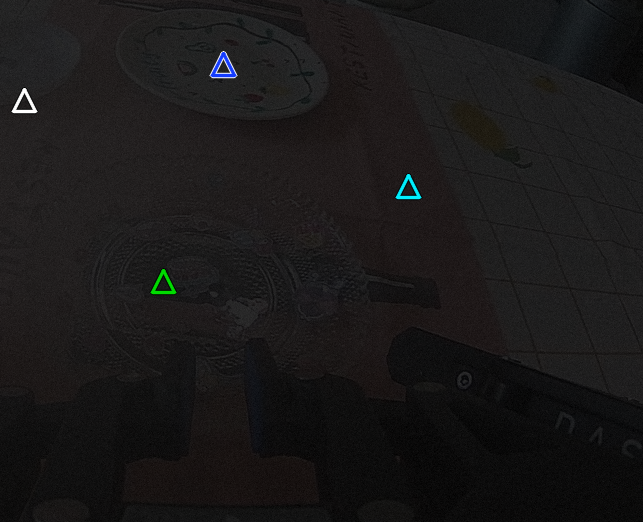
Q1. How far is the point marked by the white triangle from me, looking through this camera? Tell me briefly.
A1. About 279mm.

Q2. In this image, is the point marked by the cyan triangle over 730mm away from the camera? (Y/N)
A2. N

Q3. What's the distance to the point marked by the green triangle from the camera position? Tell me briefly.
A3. Approximately 238mm.

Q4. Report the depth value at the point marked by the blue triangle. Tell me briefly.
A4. I'd estimate 360mm.

